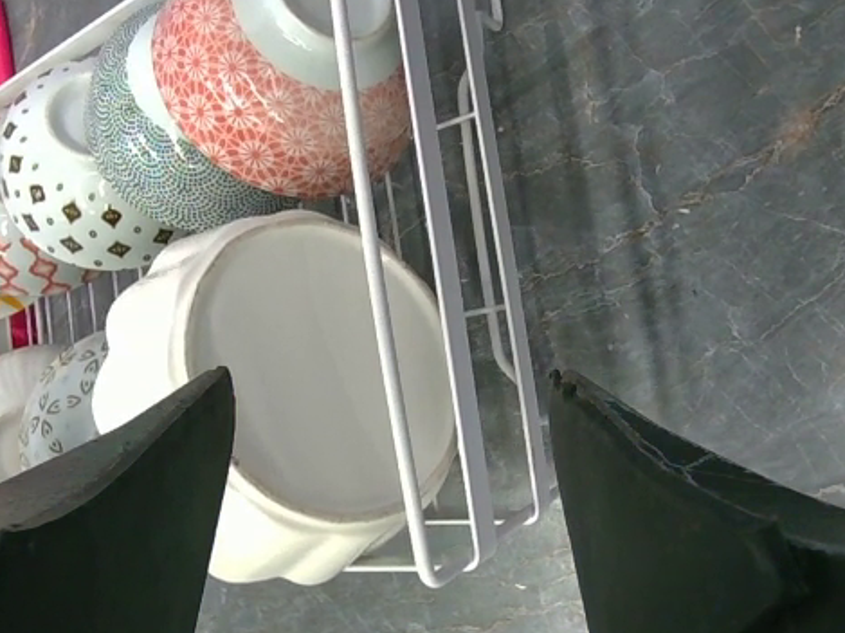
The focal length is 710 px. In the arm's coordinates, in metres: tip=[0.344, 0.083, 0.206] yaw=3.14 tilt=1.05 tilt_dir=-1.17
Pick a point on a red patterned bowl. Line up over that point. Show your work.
Red patterned bowl: at (244, 36)
Spot straight below the gripper: (636, 364)
Error right in the picture ≈ -0.098 m
Error up in the picture ≈ 0.119 m
Picture right, in the arm's axes = (cos(yaw), sin(yaw)) = (cos(3.14), sin(3.14)) = (-1.000, 0.002)
Picture up, in the arm's axes = (-sin(yaw), cos(yaw)) = (-0.002, -1.000)
Move = error right × picture right + error up × picture up = -0.098 × (-1.000, 0.002) + 0.119 × (-0.002, -1.000) = (0.098, -0.119) m
New position = tip + move = (0.344, 0.083) + (0.098, -0.119) = (0.442, -0.036) m
Length of the move = √(0.098² + (-0.119)²) = 0.154 m
Lined up before the move (within 0.02 m)? 0.154 ≥ 0.02, so no
